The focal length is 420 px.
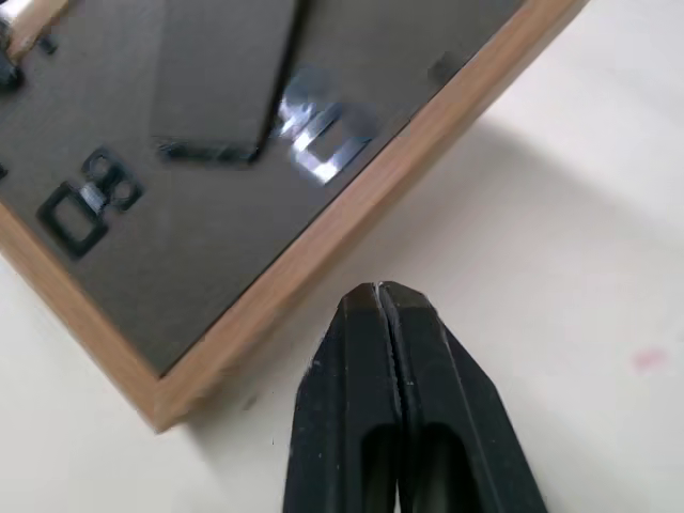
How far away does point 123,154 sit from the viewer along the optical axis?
122mm

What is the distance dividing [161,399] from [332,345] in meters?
0.06

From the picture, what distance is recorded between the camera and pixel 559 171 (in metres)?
0.17

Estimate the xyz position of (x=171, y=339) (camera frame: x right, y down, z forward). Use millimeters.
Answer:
(-43, 21, 109)

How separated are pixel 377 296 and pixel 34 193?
0.11 m

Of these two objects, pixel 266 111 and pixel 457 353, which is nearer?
pixel 457 353

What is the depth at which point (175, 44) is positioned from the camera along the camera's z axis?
12.4 centimetres

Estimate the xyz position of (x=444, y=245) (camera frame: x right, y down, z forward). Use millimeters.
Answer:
(38, -4, 151)

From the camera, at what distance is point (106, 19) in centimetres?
13.3

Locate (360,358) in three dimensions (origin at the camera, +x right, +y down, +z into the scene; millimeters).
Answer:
(4, 16, 67)

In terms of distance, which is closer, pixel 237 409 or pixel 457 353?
pixel 457 353

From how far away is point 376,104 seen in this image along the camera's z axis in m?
0.12

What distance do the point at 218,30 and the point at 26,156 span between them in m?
0.07

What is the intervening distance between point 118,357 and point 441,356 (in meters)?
0.09

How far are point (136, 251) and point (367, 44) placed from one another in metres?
0.09

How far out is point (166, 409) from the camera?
10.7 centimetres

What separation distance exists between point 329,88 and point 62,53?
3.53 inches

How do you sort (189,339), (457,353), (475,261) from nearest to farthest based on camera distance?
(457,353), (189,339), (475,261)

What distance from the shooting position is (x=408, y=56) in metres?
0.12

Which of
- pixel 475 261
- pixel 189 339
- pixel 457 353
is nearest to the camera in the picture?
pixel 457 353

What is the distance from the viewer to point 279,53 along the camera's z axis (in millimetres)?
118

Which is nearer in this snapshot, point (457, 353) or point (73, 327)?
point (457, 353)

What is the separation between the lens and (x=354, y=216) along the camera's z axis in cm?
10.9
